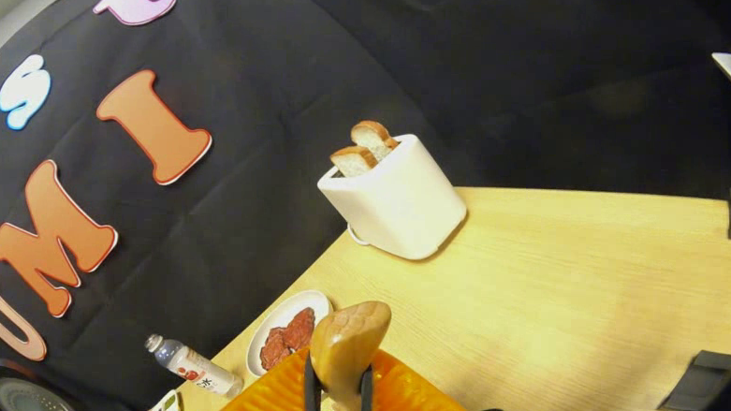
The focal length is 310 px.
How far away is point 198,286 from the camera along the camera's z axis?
0.593m

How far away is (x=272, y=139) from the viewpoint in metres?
0.652

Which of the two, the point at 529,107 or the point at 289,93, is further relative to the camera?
the point at 289,93

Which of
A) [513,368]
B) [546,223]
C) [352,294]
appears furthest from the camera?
[352,294]

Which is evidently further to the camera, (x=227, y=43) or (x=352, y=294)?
(x=227, y=43)

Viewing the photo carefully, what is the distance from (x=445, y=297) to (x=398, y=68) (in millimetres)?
634

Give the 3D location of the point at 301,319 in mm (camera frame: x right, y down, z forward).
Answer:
(-103, 218, 462)

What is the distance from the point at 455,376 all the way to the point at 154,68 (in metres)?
0.844

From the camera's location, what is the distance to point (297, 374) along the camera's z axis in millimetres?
99

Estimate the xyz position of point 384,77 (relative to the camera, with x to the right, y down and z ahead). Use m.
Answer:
(0.059, -0.397, 0.754)

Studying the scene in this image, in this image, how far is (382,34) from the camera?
2.078ft

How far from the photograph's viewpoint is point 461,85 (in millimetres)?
629

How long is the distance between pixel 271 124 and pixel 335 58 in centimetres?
26.9

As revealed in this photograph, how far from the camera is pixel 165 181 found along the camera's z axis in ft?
1.797

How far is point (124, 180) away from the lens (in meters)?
0.500

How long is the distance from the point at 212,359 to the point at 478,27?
104.1 cm

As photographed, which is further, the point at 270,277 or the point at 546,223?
the point at 270,277

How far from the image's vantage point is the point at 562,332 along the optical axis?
19.5 cm

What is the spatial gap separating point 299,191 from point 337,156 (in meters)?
0.314

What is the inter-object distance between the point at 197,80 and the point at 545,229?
739 mm

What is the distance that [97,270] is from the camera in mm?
466

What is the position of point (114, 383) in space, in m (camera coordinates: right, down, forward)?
(-0.674, 0.562, 0.455)

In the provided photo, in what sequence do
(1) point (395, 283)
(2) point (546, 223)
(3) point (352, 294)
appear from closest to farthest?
(2) point (546, 223) < (1) point (395, 283) < (3) point (352, 294)
